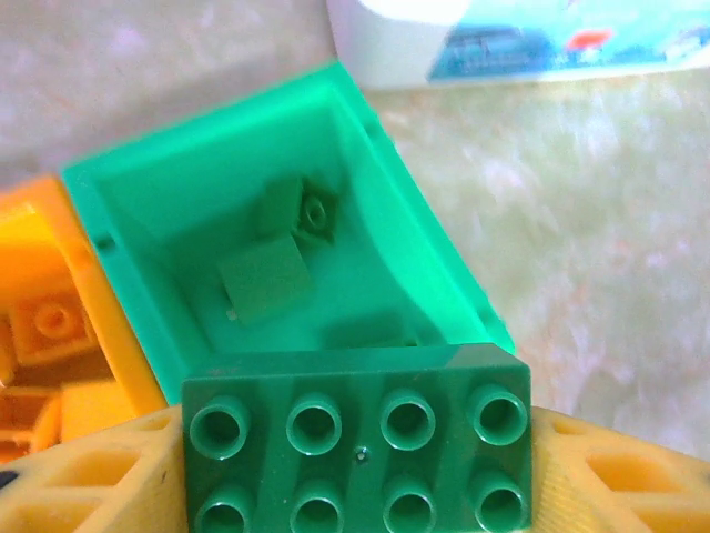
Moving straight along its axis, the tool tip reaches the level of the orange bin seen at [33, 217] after 0.08 m.
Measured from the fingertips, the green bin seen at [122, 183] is 0.14 m away.
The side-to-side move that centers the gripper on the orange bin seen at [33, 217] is 0.12 m to the left.
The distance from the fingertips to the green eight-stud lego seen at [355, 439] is 0.02 m.
